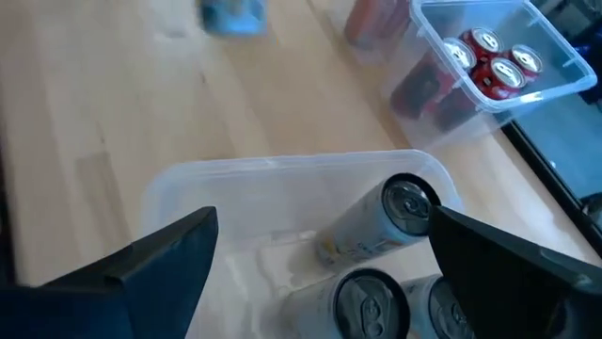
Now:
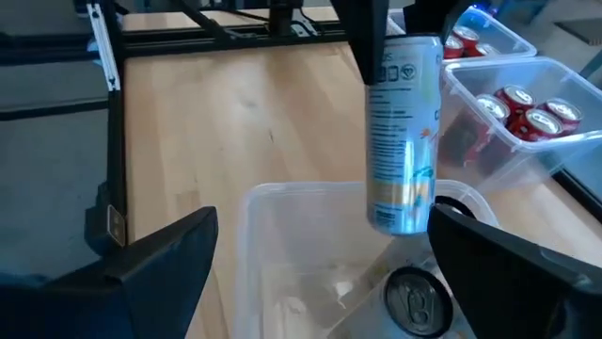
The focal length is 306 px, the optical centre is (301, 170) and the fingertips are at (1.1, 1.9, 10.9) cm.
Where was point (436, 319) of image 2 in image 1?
[392, 330]
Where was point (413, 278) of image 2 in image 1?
[368, 281]
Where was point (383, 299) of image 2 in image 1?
[332, 311]
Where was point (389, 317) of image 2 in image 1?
[340, 332]
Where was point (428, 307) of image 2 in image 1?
[383, 317]
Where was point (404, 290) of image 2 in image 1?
[358, 298]
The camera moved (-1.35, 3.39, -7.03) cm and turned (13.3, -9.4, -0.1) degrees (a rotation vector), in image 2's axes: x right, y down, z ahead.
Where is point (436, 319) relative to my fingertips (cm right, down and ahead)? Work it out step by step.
Match in image 1: (392, 330)
Lens distortion: small
With the camera's turn undone = (392, 330) rotated by (-13.3, 9.4, 0.1) degrees = (473, 453)
Parallax in y = 453 - 319 = 134 px
Pixels from centre = 453 - 170 = 283 px
Depth = (focal length × move down - pixels from centre × move ahead) / parallax = (306 × 3.39 - 283 × (-7.03)) / 134 = (1037.34 - (-1989.49)) / 134 = 3026.83 / 134 = 22.6 cm
Right of the camera ≈ 10.1 cm
Down from the camera ≈ 11.2 cm
From the fingertips = (right, down, depth) - fingertips = (10.1, 11.2, 22.6) - (1.1, 1.9, 10.9) = (9.0, 9.3, 11.7) cm
Would the fingertips close on that exact spot? no
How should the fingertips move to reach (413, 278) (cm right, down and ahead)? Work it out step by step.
Match in image 1: (368, 281)
Lens distortion: small
With the camera's turn undone = (368, 281) rotated by (-13.3, 9.4, 0.1) degrees = (436, 380)
Parallax in y = 380 - 278 = 102 px
Pixels from centre = 380 - 170 = 210 px
Depth = (focal length × move down - pixels from centre × move ahead) / parallax = (306 × 3.39 - 210 × (-7.03)) / 102 = (1037.34 - (-1476.3)) / 102 = 2513.64 / 102 = 24.6 cm
Right of the camera = (x - centre x) × depth / focal length = (413 - 301) × 24.6 / 306 = 9.0 cm
Down from the camera = (y - centre y) × depth / focal length = (278 - 170) × 24.6 / 306 = 8.7 cm
From the fingertips = (right, down, depth) - fingertips = (9.0, 8.7, 24.6) - (1.1, 1.9, 10.9) = (7.9, 6.8, 13.7) cm
Would the fingertips close on that exact spot? no
